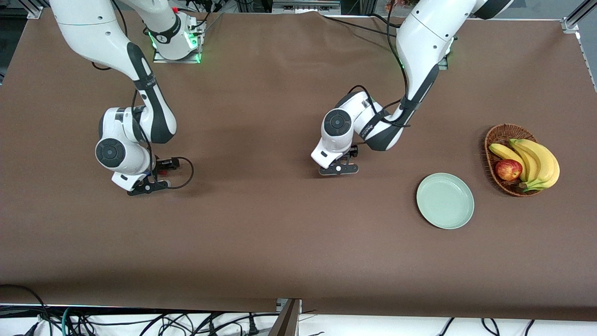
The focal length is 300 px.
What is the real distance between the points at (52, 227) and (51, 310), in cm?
26.7
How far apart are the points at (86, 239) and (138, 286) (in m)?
0.249
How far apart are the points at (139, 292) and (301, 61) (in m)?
1.027
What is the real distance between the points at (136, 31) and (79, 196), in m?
0.726
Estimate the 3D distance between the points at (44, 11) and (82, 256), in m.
1.119
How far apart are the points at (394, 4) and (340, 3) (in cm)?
38.2
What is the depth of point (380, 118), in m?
0.775
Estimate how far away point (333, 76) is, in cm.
123.2
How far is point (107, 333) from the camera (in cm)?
94.8
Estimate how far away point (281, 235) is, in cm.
103.1
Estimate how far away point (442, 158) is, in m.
1.121
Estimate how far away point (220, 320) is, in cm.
95.6
